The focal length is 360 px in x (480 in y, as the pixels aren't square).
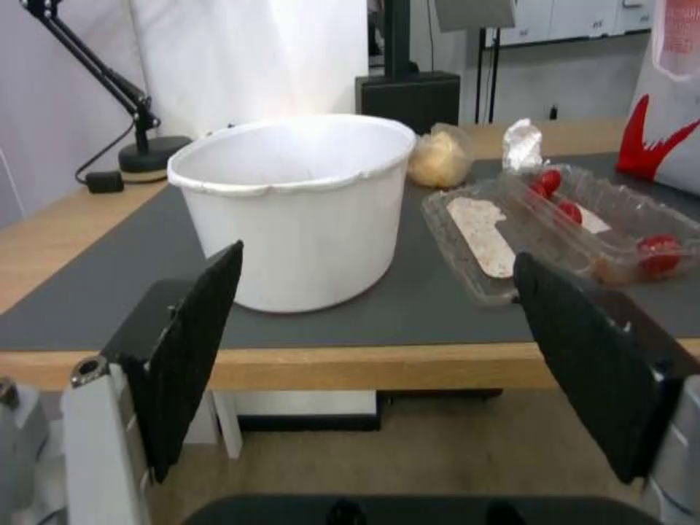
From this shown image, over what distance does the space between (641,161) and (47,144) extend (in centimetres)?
129.7

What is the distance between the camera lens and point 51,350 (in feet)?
0.915

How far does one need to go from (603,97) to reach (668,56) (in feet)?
10.181

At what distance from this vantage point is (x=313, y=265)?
27.6 centimetres

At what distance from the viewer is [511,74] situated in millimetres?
2856

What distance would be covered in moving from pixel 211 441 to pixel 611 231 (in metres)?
1.284

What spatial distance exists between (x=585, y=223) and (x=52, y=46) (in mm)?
1141

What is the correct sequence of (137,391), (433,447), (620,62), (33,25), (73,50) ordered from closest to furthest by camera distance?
(137,391) < (73,50) < (33,25) < (433,447) < (620,62)

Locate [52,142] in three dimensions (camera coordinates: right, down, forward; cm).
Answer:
(-79.6, -24.1, 93.2)

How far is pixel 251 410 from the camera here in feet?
4.205

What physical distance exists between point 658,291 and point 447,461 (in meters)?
0.976

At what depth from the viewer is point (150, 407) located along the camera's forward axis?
2.96 inches

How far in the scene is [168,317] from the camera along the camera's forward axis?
3.31 inches

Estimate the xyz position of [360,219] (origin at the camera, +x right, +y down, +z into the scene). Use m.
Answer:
(0.008, -0.025, 0.275)

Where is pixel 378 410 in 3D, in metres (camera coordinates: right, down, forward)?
(0.103, 0.400, 1.285)

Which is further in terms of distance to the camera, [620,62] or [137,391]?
[620,62]

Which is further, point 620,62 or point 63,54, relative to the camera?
point 620,62

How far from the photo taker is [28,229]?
19.11 inches

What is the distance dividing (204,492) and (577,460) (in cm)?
117.8

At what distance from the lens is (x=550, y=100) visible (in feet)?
9.498

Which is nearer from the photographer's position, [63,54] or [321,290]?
[321,290]

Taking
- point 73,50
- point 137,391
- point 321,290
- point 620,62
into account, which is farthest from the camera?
point 620,62

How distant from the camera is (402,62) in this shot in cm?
94.7
